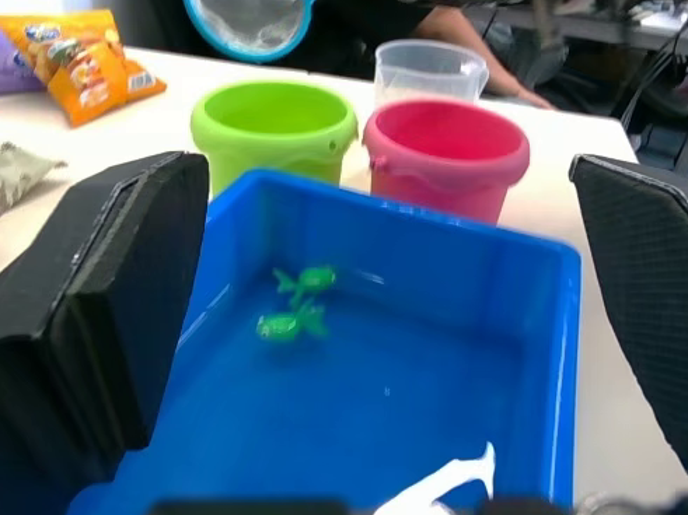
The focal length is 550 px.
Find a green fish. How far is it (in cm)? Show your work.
Pixel: (315, 280)
Edge pixels: (277, 288), (330, 285)
Span in the image = sqrt((330 - 277)^2 + (288 - 285)^2) = 53 px
Real span: about 3.4 cm
Depth = focal length * real span / span in the image = 550 * 3.4 / 53 = 35.3 cm
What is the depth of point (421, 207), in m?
0.33
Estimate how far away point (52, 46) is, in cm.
58.4
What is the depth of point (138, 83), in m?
0.64
